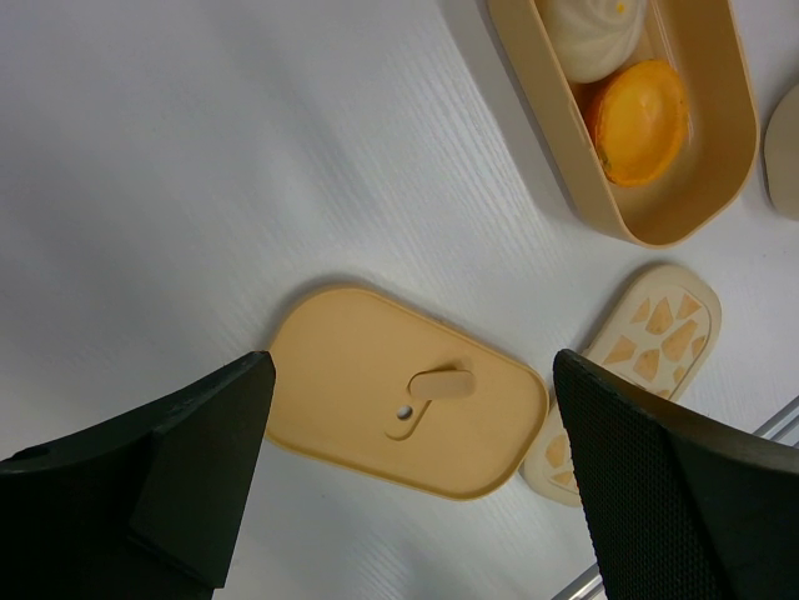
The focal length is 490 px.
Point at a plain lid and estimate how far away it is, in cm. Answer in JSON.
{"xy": [338, 375], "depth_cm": 27.0}
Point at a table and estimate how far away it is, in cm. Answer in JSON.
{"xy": [187, 150], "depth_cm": 21.8}
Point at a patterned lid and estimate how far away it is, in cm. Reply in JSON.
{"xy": [656, 344], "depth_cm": 33.9}
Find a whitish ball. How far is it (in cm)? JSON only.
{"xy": [599, 31], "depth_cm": 22.5}
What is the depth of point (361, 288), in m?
0.259
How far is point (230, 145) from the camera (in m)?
0.223
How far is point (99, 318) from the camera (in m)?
0.226
